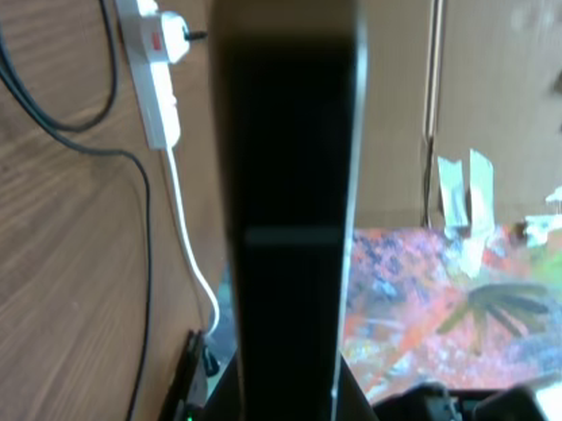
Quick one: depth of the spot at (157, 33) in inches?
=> 17.8 inches
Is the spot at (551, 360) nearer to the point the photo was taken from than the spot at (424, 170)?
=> no
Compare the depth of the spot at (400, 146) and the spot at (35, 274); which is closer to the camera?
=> the spot at (35, 274)
